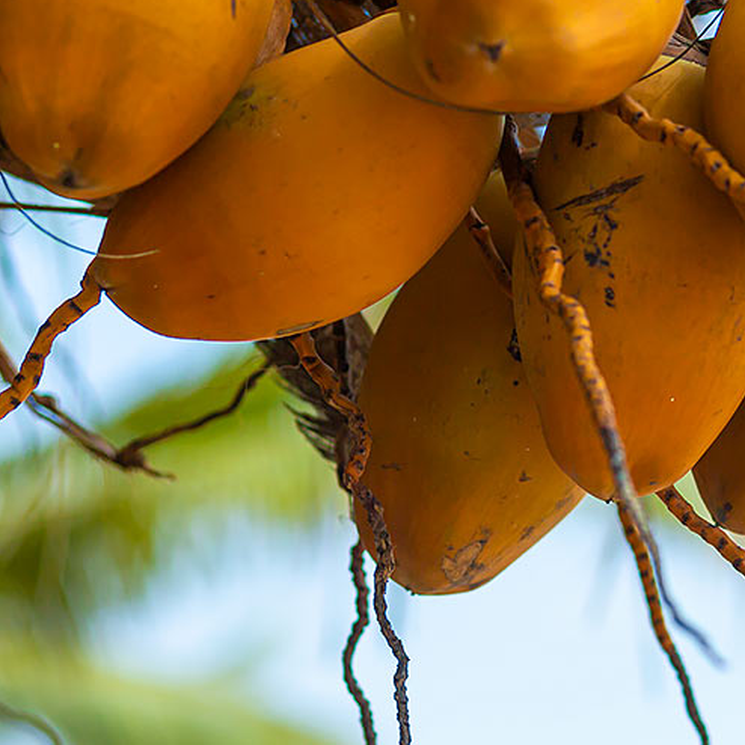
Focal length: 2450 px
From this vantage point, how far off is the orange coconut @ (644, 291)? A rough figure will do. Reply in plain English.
The distance between the lens and the orange coconut @ (644, 291) is 117 centimeters.
